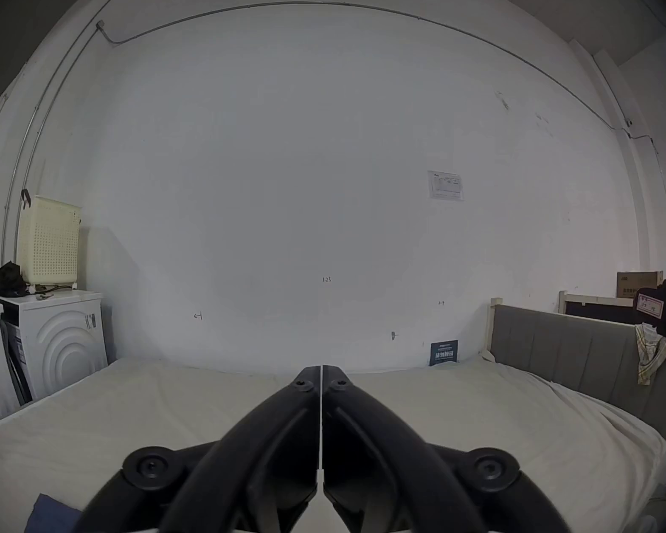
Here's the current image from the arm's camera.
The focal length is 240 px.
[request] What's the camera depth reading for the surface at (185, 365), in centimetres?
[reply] 103.0 cm.
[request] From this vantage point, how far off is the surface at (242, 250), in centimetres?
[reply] 110.8 cm.
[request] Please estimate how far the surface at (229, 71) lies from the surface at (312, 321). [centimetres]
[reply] 158.7 cm.
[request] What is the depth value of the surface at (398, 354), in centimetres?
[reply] 117.2 cm.
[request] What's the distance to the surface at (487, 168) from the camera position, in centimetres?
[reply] 126.1 cm.
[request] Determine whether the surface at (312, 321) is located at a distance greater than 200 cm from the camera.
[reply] No.
